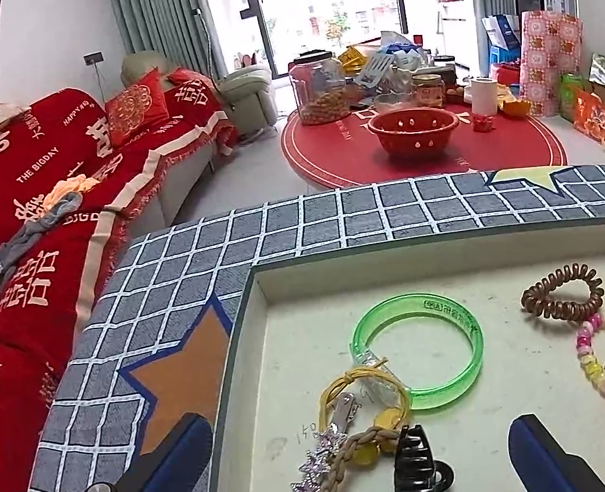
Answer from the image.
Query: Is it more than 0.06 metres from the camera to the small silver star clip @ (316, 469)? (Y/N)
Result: Y
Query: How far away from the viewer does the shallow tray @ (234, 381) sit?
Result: 0.19 metres
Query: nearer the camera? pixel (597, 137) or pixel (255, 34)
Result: Pixel (597, 137)
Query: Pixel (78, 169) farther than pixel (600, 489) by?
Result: 1.45 metres
